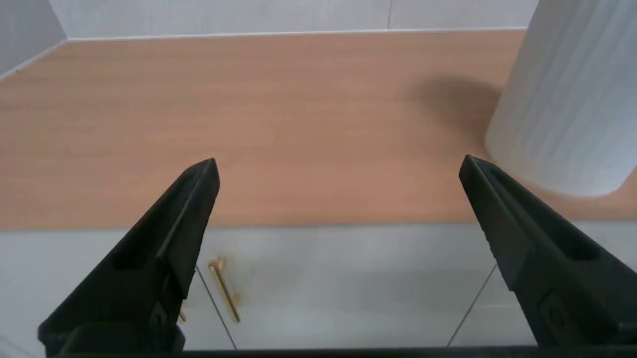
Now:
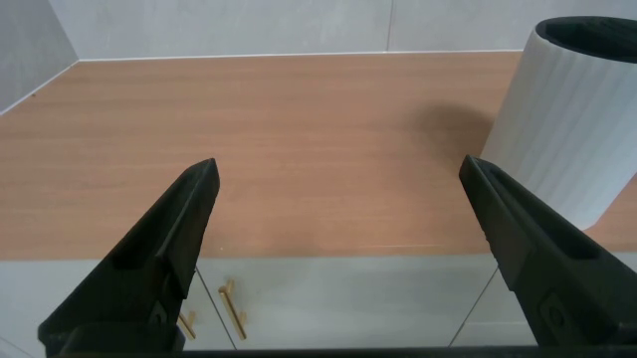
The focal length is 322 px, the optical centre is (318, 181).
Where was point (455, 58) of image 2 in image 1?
[458, 35]
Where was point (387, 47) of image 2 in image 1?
[388, 25]
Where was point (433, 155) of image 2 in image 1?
[438, 125]
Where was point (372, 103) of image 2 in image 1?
[373, 77]
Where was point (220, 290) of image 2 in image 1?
[210, 265]
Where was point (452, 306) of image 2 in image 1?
[459, 286]
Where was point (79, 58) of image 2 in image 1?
[67, 37]
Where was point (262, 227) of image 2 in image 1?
[255, 194]
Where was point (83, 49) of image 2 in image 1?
[72, 28]
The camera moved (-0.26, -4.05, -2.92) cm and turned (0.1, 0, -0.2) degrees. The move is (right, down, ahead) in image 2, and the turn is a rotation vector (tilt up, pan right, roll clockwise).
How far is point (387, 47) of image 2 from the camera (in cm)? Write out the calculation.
Same point in image 1: (388, 25)
Lens distortion: small
Without the rotation = (388, 25) rotated by (-0.1, 0, 0.2) degrees = (388, 26)
Disparity in y = 26 - 47 = -21 px
Pixels from centre = 26 - 181 = -155 px
Depth = (focal length × move down - pixels from centre × move ahead) / disparity = (322 × (-4.05) - (-155) × (-2.92)) / (-21) = (-1304.1 - 452.6) / (-21) = -1756.7 / (-21) = 83.7 cm
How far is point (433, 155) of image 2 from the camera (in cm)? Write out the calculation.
Same point in image 1: (438, 125)
Lens distortion: small
Without the rotation = (438, 125) rotated by (-0.1, 0, 0.2) degrees = (438, 126)
Disparity in y = 126 - 155 = -29 px
Pixels from centre = 126 - 181 = -55 px
Depth = (focal length × move down - pixels from centre × move ahead) / disparity = (322 × (-4.05) - (-55) × (-2.92)) / (-29) = (-1304.1 - 160.6) / (-29) = -1464.7 / (-29) = 50.5 cm
